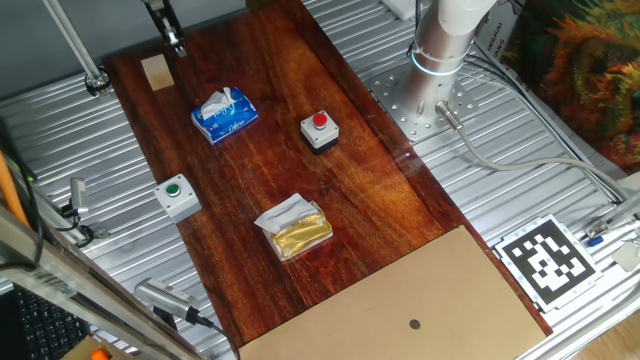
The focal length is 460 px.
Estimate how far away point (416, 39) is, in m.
1.057
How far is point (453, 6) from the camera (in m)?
0.899
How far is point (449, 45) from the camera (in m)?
1.000
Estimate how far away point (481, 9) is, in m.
0.914
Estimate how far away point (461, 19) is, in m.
0.932
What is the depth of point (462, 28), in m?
0.957
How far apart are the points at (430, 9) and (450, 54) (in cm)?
11.2
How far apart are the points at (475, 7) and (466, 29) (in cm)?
6.2
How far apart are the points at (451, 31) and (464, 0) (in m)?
0.084
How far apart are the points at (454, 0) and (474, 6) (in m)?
0.048
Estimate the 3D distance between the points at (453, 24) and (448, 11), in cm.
4.1
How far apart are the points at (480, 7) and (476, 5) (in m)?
0.012
